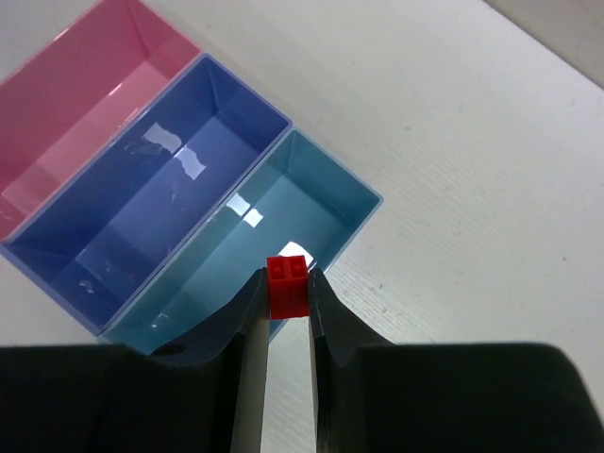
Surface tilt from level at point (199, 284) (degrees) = 1
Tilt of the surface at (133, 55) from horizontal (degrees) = 89
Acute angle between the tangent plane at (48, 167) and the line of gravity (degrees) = 89
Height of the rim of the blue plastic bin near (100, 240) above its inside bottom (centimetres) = 6.9
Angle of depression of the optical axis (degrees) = 77
